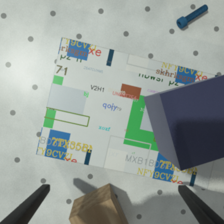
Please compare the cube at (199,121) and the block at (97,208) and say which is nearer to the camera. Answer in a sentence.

The cube sits closer.

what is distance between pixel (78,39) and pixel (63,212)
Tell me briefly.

Looks like 160 mm.

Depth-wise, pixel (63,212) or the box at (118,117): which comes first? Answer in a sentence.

That's the box at (118,117).

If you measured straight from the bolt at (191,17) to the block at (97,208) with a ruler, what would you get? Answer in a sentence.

It comes to 182 mm.

